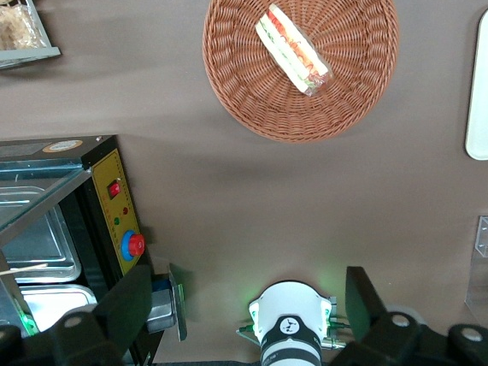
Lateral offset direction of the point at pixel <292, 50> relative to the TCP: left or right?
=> right
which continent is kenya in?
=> africa
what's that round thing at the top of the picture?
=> a woven wicker basket
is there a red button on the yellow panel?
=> yes, there is
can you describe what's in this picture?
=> it's a view down onto a grey surface with a round woven basket holding a wrapped food item, a black and yellow machine on the left, and a white robot part between dark gripper fingers at the bottom.
